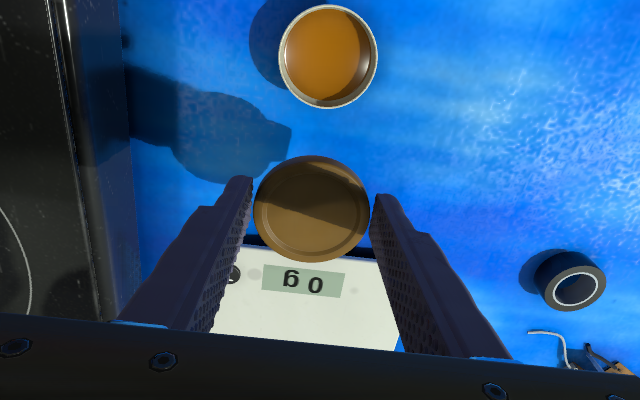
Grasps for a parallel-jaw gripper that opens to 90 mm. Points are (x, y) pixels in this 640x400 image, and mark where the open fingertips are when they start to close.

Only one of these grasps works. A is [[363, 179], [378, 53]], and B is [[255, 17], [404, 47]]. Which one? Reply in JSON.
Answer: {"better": "B", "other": "finger_hits_object"}

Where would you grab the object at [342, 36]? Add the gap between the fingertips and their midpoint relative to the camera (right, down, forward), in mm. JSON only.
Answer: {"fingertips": [[262, 64], [393, 44]], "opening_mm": 77, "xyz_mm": [4, -85, 233]}

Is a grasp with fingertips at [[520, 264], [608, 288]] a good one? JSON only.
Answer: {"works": true}

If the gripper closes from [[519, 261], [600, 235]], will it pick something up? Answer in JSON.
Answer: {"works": false, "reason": "slips"}

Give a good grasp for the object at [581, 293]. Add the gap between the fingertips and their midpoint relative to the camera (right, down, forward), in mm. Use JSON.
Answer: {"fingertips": [[526, 300], [606, 252]], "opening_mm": 68, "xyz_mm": [193, 61, 314]}

